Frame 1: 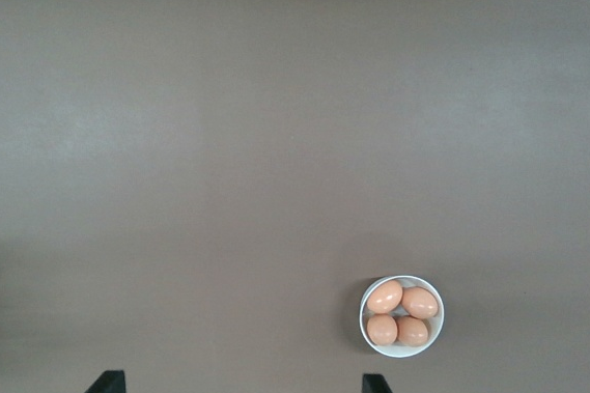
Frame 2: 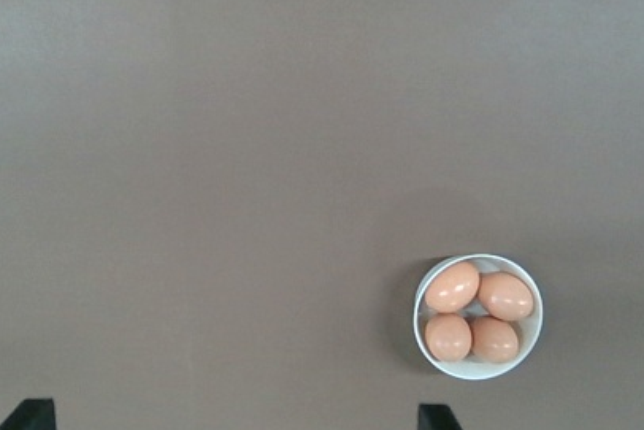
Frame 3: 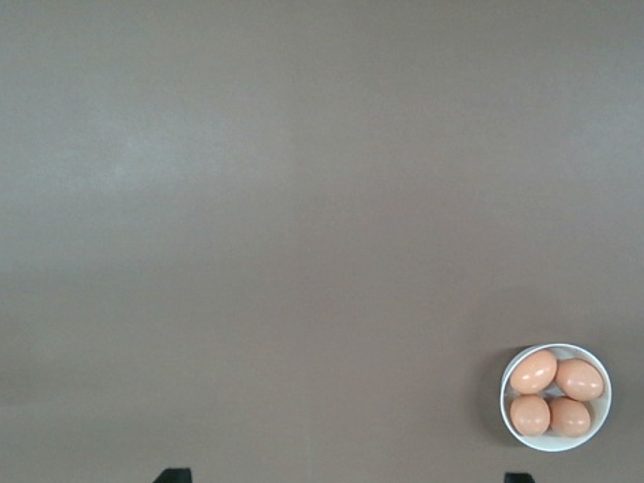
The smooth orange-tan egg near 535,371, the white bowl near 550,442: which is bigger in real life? the white bowl
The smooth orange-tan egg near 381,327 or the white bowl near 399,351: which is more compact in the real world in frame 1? the smooth orange-tan egg
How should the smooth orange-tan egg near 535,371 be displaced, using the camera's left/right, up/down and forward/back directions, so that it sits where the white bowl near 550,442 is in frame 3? 2.3cm to the right, 8.3cm down, 2.3cm forward
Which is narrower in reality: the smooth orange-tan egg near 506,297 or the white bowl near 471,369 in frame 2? the smooth orange-tan egg
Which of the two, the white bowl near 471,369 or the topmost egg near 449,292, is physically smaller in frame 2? the topmost egg
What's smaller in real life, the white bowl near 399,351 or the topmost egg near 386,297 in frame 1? the topmost egg
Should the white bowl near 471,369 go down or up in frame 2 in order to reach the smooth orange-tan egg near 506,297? up
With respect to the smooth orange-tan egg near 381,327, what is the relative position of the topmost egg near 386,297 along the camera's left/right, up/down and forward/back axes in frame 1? 0.6cm to the right, 4.3cm up, 0.4cm back
